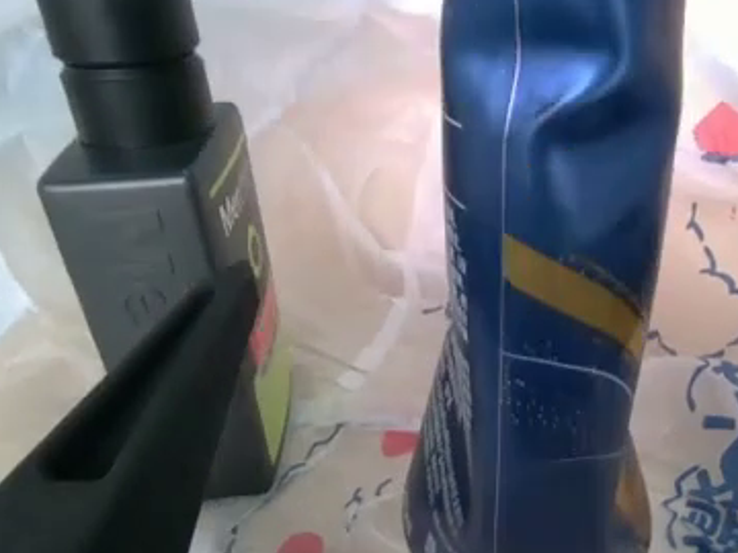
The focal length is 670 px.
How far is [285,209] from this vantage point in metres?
0.273

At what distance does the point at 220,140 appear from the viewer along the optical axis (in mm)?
164

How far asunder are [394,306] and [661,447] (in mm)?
121

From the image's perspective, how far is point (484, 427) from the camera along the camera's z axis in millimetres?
96

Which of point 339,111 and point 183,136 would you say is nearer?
point 183,136

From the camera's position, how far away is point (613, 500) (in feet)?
0.329

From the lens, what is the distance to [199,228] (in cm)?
15.1

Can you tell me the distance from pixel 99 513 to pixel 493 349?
0.165 ft

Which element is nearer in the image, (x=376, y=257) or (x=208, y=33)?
(x=208, y=33)

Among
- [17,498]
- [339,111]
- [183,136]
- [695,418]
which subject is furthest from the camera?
[339,111]

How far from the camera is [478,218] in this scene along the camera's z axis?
8.8cm

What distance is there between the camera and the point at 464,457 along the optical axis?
10.2 centimetres

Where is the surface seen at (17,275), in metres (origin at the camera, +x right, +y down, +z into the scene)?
(-0.078, 0.000, 0.166)

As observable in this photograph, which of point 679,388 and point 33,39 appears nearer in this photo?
point 33,39

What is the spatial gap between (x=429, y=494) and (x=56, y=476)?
0.058m

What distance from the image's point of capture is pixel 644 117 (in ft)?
0.255

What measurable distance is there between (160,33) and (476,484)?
0.113 m

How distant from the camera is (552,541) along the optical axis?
0.329ft

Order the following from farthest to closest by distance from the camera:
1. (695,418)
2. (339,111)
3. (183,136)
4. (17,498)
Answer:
1. (339,111)
2. (695,418)
3. (183,136)
4. (17,498)

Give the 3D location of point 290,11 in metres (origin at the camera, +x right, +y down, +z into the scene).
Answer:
(-0.022, -0.078, 0.207)

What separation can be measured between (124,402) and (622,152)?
0.070 m

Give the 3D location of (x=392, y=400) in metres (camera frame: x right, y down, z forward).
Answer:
(0.009, 0.043, 0.232)

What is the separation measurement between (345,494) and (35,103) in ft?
0.416
